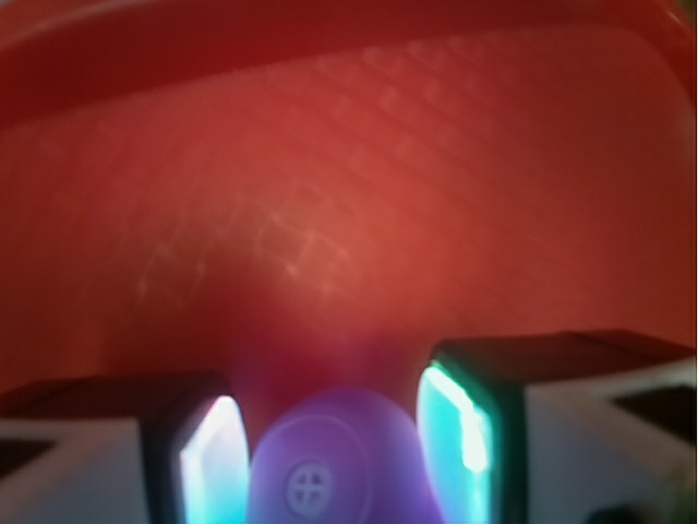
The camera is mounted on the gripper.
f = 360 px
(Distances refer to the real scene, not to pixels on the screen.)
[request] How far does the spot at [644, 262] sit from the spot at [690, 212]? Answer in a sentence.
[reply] distance from the spot at [690, 212] to the spot at [644, 262] is roughly 26 millimetres
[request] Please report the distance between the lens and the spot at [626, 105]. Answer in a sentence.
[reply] The spot at [626, 105] appears at a camera distance of 99 millimetres.
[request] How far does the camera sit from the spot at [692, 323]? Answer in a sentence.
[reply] The scene depth at the spot at [692, 323] is 100 millimetres.
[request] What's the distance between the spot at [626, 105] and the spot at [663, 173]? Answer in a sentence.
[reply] The vector from the spot at [626, 105] to the spot at [663, 173] has a length of 24 millimetres.
